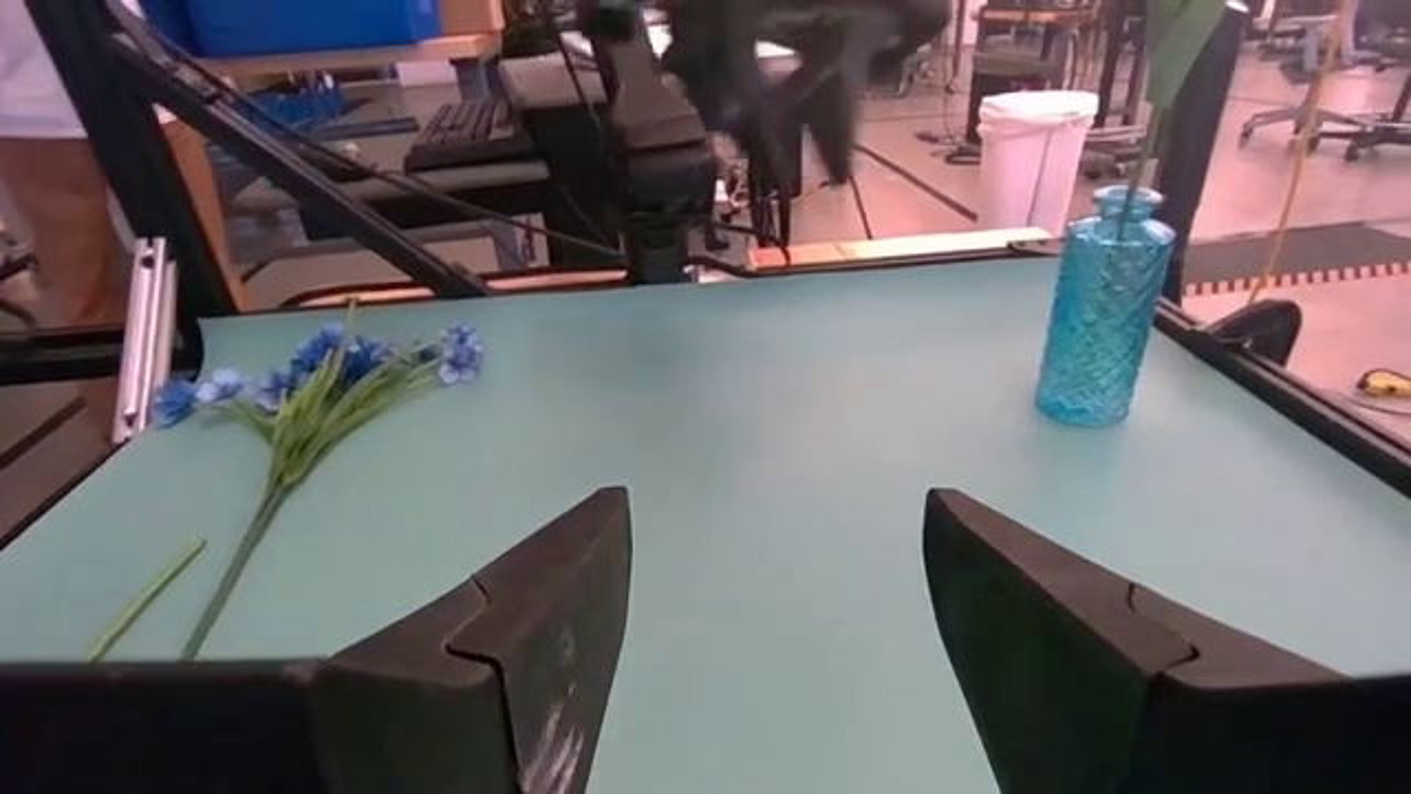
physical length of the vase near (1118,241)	5.1 inches
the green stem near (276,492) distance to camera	16.1 inches
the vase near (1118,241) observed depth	15.0 inches
